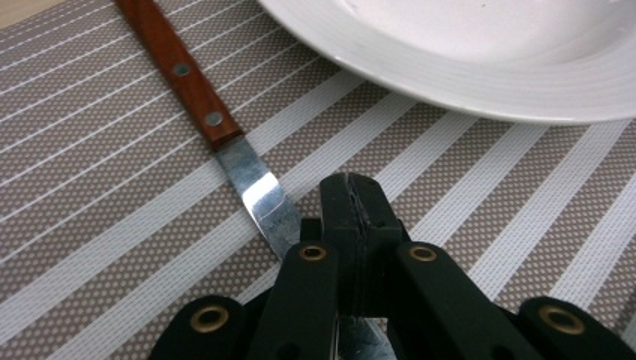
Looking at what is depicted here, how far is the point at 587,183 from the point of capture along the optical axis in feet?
0.413

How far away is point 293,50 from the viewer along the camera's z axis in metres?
0.146

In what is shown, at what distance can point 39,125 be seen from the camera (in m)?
0.121

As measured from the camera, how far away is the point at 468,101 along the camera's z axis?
93 mm

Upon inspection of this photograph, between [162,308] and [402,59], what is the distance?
108 millimetres

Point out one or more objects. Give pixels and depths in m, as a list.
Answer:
- plate [480, 53]: 0.144 m
- knife [252, 188]: 0.115 m

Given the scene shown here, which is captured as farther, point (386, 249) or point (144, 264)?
point (144, 264)

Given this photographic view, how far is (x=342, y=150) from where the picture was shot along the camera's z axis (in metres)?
0.125

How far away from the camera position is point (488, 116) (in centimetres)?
9.3

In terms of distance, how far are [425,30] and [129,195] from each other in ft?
0.460

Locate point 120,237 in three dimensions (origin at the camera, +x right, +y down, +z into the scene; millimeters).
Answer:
(-65, 19, 106)

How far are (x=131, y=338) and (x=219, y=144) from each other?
66 mm

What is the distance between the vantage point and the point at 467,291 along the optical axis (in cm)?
5.8

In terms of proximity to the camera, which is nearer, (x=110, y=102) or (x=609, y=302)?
(x=609, y=302)

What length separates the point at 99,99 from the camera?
0.128m

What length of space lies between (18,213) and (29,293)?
28mm

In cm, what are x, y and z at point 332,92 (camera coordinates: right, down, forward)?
(0.6, -3.7, 13.7)
